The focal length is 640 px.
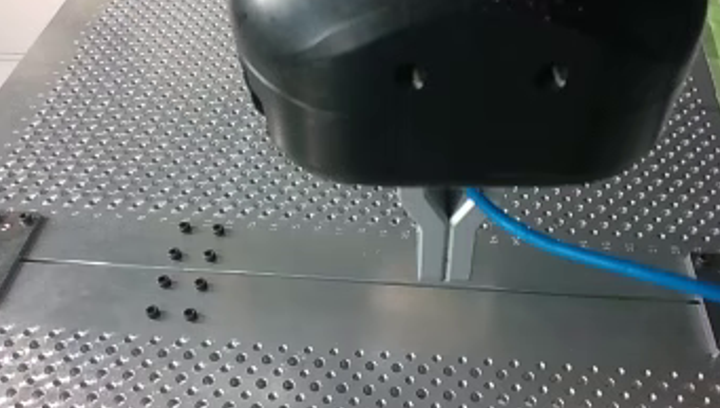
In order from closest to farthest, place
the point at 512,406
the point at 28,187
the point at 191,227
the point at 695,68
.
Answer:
the point at 512,406 < the point at 191,227 < the point at 28,187 < the point at 695,68

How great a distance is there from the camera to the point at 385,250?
563 mm

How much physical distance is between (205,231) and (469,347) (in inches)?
10.08

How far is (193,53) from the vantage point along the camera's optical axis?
770mm

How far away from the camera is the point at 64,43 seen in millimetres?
787

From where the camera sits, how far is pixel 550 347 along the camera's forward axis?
1.613 ft

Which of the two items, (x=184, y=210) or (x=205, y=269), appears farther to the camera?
(x=184, y=210)

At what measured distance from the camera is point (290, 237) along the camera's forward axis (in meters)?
0.576

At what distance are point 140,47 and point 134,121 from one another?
0.135 meters

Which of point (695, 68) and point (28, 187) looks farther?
point (695, 68)

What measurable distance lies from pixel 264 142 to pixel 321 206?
109mm

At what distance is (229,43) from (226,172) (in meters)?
0.221

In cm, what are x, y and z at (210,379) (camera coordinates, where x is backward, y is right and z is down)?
(-48.6, -11.3, 13.2)

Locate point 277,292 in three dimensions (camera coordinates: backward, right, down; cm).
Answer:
(-53.5, -6.8, 7.4)

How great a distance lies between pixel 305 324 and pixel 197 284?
0.328 feet

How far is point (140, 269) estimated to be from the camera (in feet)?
1.821

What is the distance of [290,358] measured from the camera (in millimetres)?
493

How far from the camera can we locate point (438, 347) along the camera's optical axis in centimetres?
49.5

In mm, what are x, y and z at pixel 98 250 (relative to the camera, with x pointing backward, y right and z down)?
(-571, -226, 41)

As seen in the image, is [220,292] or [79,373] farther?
[220,292]

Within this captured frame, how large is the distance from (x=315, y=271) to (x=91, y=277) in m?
0.186

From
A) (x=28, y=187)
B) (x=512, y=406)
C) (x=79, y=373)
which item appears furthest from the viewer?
(x=28, y=187)

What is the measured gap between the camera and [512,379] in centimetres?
47.4
